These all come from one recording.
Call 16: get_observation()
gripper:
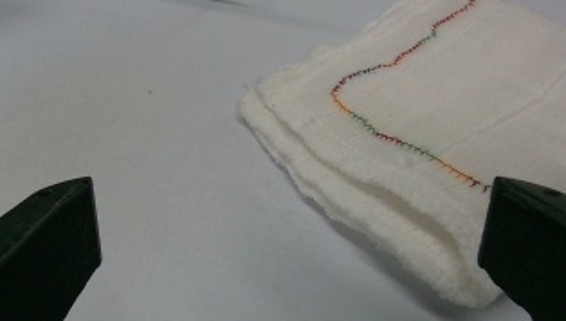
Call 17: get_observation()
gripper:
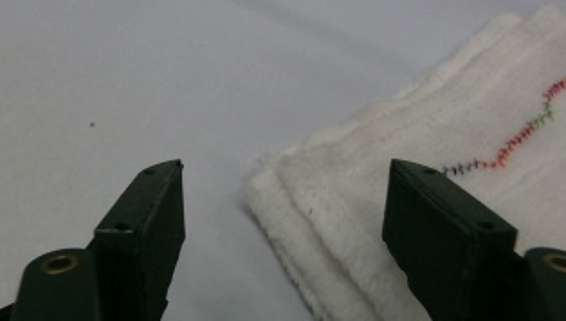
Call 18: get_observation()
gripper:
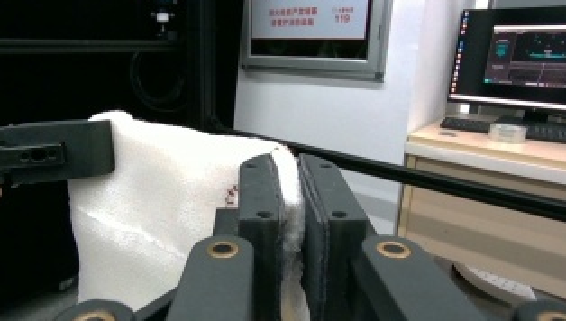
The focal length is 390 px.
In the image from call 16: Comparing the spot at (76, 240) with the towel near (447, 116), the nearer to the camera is the spot at (76, 240).
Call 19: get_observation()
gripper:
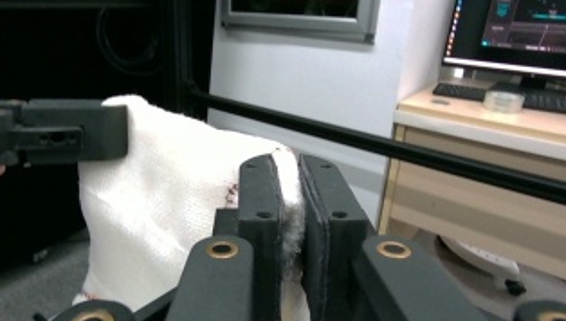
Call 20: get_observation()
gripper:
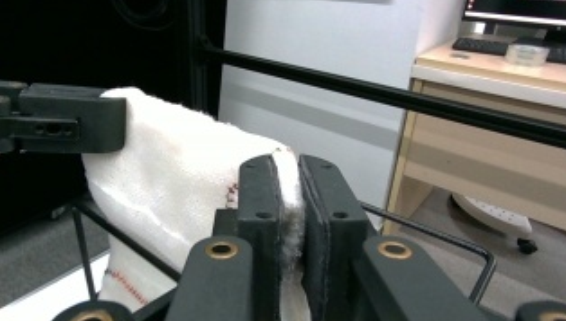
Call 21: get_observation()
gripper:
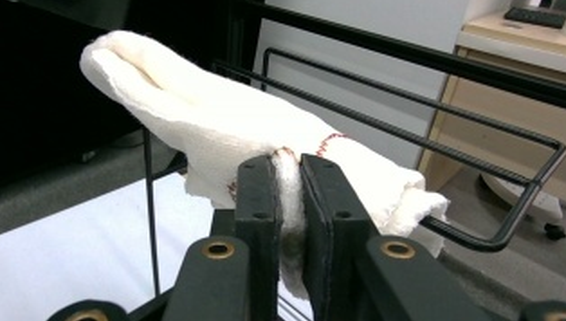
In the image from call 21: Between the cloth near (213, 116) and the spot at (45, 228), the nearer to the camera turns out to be the cloth near (213, 116).
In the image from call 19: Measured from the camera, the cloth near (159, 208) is 142 mm away.
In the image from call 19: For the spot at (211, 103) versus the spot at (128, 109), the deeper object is the spot at (211, 103).
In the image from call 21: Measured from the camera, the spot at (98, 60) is 178 mm away.
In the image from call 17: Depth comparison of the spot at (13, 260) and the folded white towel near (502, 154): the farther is the folded white towel near (502, 154).
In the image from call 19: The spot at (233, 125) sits 1704 mm from the camera.
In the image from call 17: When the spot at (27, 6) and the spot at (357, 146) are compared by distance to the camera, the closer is the spot at (357, 146).
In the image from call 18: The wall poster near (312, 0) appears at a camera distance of 1431 mm.
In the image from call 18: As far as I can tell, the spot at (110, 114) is 166 mm from the camera.
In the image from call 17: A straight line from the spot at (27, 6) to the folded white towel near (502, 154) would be 233 mm long.
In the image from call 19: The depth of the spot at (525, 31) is 1378 mm.
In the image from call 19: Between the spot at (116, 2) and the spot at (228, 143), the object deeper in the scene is the spot at (116, 2).
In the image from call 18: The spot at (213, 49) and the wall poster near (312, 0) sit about 400 mm from each other.
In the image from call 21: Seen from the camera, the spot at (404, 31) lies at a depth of 1301 mm.
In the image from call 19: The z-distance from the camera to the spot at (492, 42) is 1440 mm.
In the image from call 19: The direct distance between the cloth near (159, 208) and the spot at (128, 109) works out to 54 mm.
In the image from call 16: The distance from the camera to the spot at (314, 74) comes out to 222 mm.
